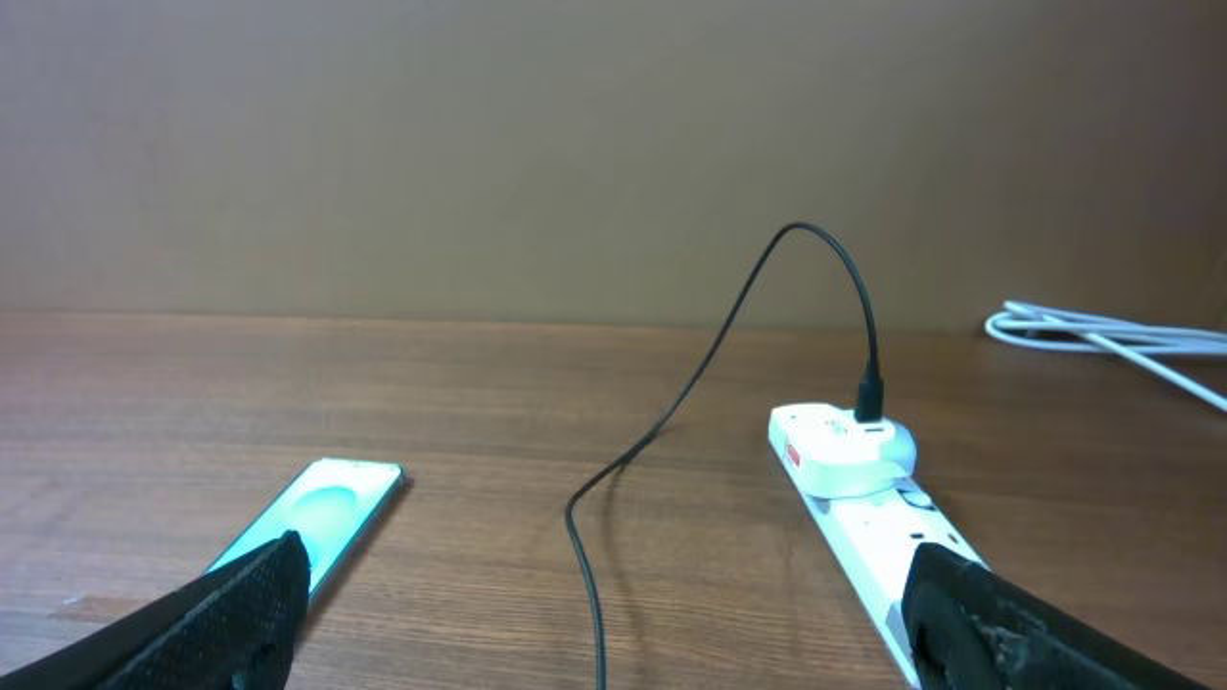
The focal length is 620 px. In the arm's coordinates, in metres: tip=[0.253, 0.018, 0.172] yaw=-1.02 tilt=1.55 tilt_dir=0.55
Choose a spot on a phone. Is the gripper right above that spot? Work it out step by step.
Phone: pixel (334, 499)
Where the gripper would land: below the picture
Gap right in the picture ≈ -0.172 m
Gap up in the picture ≈ 0.236 m
Picture right, in the arm's axes = (cos(yaw), sin(yaw)) = (cos(-1.02), sin(-1.02)) = (0.523, -0.852)
Picture up, in the arm's axes = (-sin(yaw), cos(yaw)) = (0.852, 0.523)
Move = gap right × picture right + gap up × picture up = -0.172 × (0.523, -0.852) + 0.236 × (0.852, 0.523) = (0.111, 0.270) m
Target = tip + move = (0.253, 0.018) + (0.111, 0.270) = (0.364, 0.288) m
Distance to move = √(0.111² + 0.270²) = 0.292 m
Lined up (within 0.02 m)? 0.292 ≥ 0.02, so no
